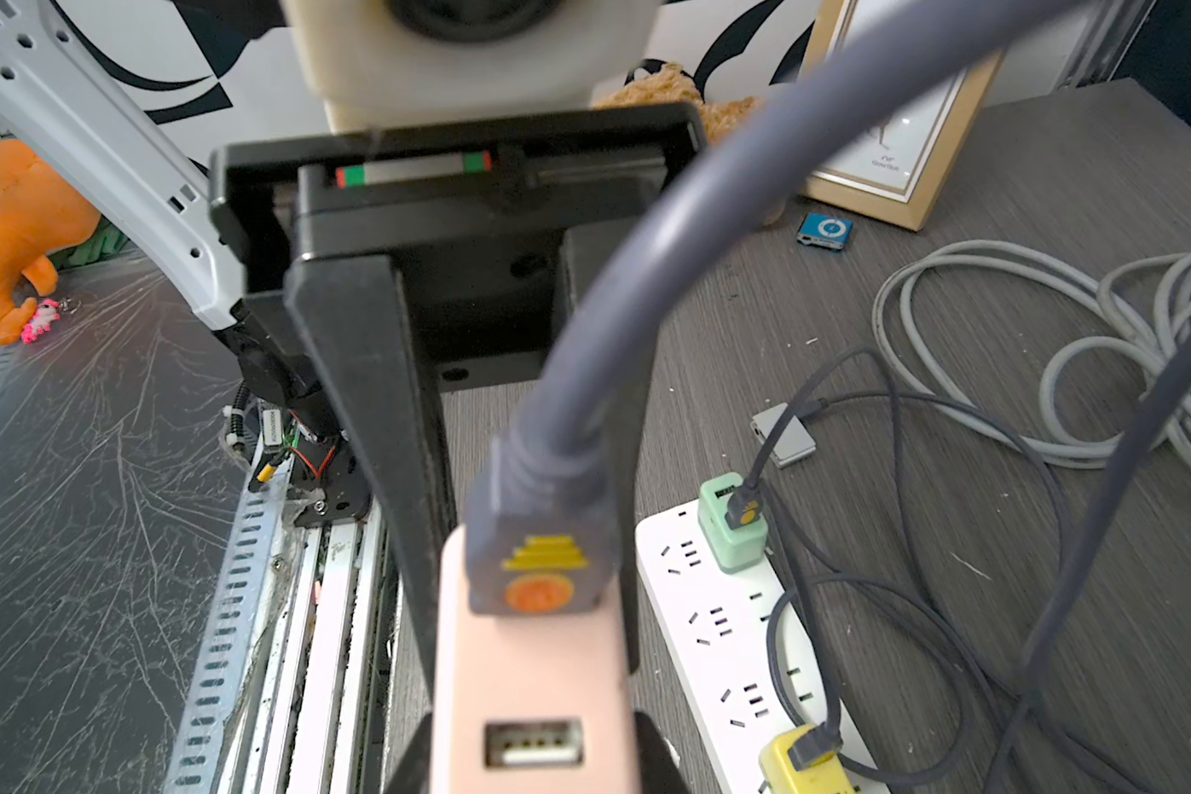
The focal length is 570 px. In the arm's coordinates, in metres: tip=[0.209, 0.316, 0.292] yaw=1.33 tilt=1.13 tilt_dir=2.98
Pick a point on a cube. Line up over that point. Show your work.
Cube: at (532, 741)
Spot straight below the gripper: (544, 739)
Error right in the image ≈ 0.003 m
Error up in the image ≈ -0.004 m
Image right, in the arm's axes = (cos(yaw), sin(yaw)) = (cos(1.33), sin(1.33)) = (0.238, 0.971)
Image up, in the arm's axes = (-sin(yaw), cos(yaw)) = (-0.971, 0.238)
Move = error right × image right + error up × image up = 0.003 × (0.238, 0.971) + (-0.004) × (-0.971, 0.238) = (0.005, 0.002) m
Target = tip + move = (0.209, 0.316) + (0.005, 0.002) = (0.214, 0.318) m
Length of the move = √(0.005² + 0.002²) = 0.005 m
Already lined up (within 0.02 m)? 0.005 < 0.02, so yes
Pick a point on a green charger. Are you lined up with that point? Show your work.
Green charger: at (724, 537)
Spot straight below the gripper: (544, 739)
Error right in the image ≈ 0.068 m
Error up in the image ≈ 0.130 m
Image right, in the arm's axes = (cos(yaw), sin(yaw)) = (cos(1.33), sin(1.33)) = (0.238, 0.971)
Image up, in the arm's axes = (-sin(yaw), cos(yaw)) = (-0.971, 0.238)
Move = error right × image right + error up × image up = 0.068 × (0.238, 0.971) + 0.130 × (-0.971, 0.238) = (-0.110, 0.097) m
Target = tip + move = (0.209, 0.316) + (-0.110, 0.097) = (0.099, 0.413) m
Length of the move = √((-0.110)² + 0.097²) = 0.147 m
Lined up (within 0.02 m)? 0.147 ≥ 0.02, so no
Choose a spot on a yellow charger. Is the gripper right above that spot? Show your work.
Yellow charger: at (813, 791)
Spot straight below the gripper: (544, 739)
Error right in the image ≈ 0.085 m
Error up in the image ≈ 0.015 m, after correcting for the viewing angle (in raw pixels, the point is below the landing spot)
Image right, in the arm's axes = (cos(yaw), sin(yaw)) = (cos(1.33), sin(1.33)) = (0.238, 0.971)
Image up, in the arm's axes = (-sin(yaw), cos(yaw)) = (-0.971, 0.238)
Move = error right × image right + error up × image up = 0.085 × (0.238, 0.971) + 0.015 × (-0.971, 0.238) = (0.006, 0.086) m
Target = tip + move = (0.209, 0.316) + (0.006, 0.086) = (0.215, 0.402) m
Length of the move = √(0.006² + 0.086²) = 0.086 m
Lined up (within 0.02 m)? 0.086 ≥ 0.02, so no
